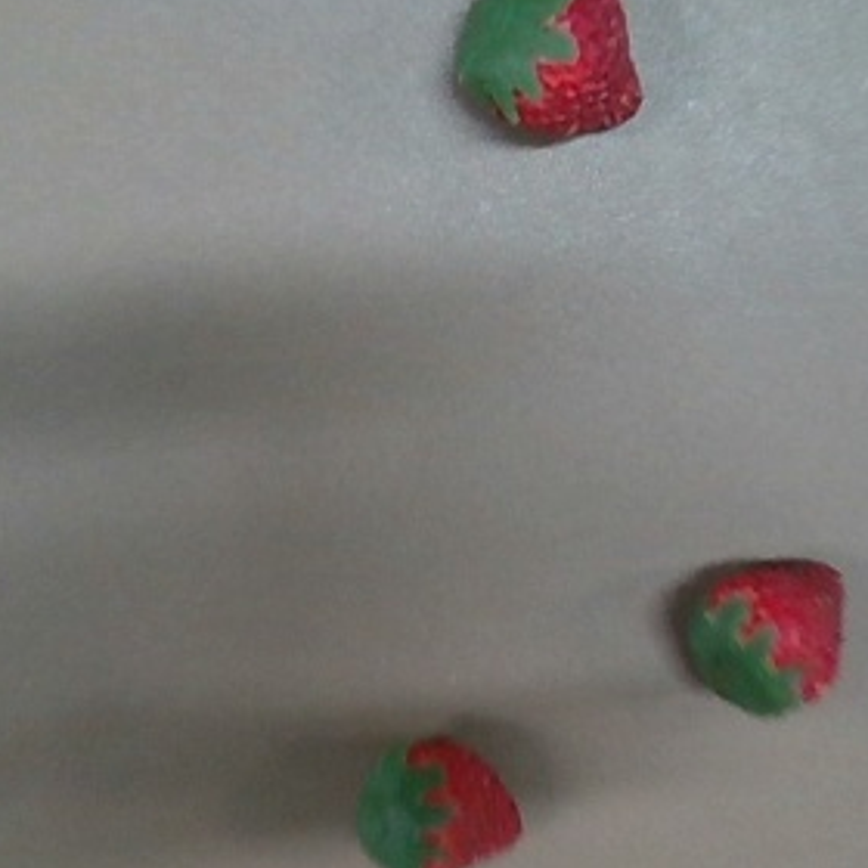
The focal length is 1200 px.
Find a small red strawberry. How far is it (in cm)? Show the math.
Pixel: (770, 618)
Opposite edges: (689, 637), (841, 637)
Size in the image = 841 − 689 = 152 px
Real size ≈ 3.1 cm
Distance from the camera = focal length × real size / size in the image = 1200 × 3.1 / 152 = 24.5 cm
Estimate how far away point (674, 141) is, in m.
0.24
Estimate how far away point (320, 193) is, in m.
0.24
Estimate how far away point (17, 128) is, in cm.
23.8
